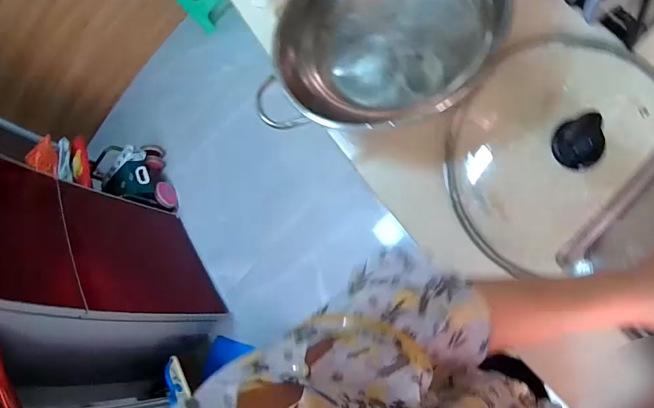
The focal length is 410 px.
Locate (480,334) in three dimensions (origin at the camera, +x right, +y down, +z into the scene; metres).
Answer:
(0.106, 0.098, 0.276)

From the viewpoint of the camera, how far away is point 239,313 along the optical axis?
162.8 centimetres

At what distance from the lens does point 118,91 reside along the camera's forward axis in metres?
2.36

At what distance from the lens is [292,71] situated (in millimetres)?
549

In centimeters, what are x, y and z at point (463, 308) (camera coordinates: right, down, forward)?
(9.5, 7.8, 28.2)

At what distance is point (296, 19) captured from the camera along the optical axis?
547 mm

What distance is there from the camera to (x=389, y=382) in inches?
8.88

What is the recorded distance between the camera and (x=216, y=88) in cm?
210.7

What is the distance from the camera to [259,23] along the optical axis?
0.69 meters

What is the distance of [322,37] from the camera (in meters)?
0.55

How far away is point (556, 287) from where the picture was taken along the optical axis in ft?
0.94

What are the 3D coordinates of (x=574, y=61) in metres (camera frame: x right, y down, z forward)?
(0.295, -0.171, 0.412)
